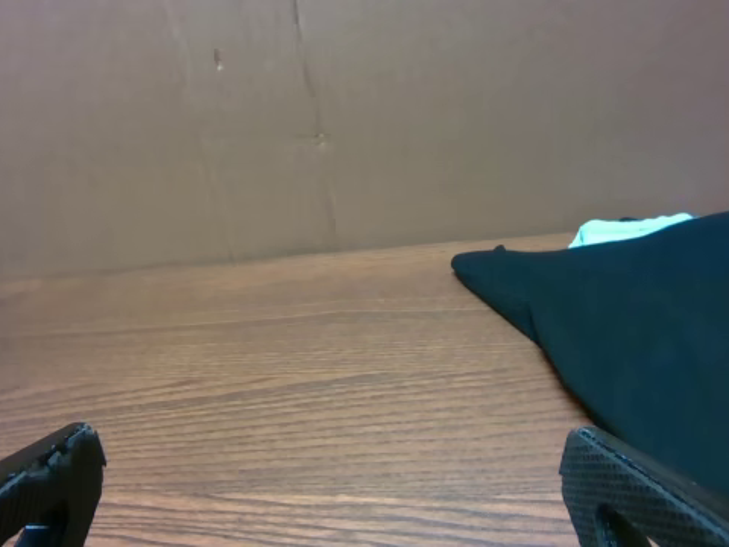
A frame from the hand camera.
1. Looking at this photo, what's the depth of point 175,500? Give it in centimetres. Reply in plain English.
In this image, the depth of point 175,500 is roughly 32 cm.
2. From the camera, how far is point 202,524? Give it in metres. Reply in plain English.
The camera sees point 202,524 at a depth of 0.30 m.
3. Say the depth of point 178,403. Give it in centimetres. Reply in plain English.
The camera sees point 178,403 at a depth of 40 cm.
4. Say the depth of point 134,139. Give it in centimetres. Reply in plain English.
Relative to the camera, point 134,139 sits at a depth of 60 cm.
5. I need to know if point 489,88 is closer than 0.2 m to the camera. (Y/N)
N.
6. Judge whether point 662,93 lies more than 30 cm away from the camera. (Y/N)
Y.
